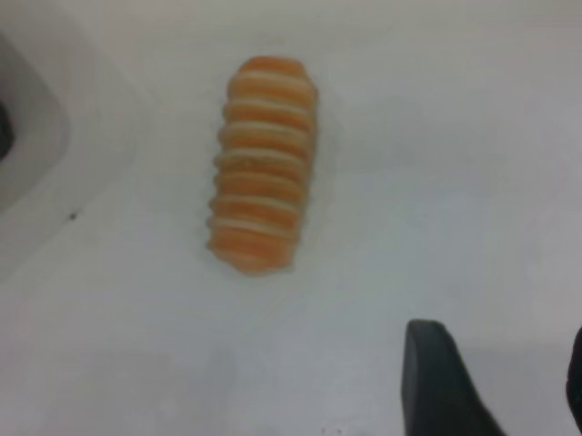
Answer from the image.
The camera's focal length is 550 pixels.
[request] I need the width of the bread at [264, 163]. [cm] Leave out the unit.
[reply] 6.2
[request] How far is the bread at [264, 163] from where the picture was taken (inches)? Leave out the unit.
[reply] 13.6
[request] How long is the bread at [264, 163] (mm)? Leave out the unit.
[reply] 147
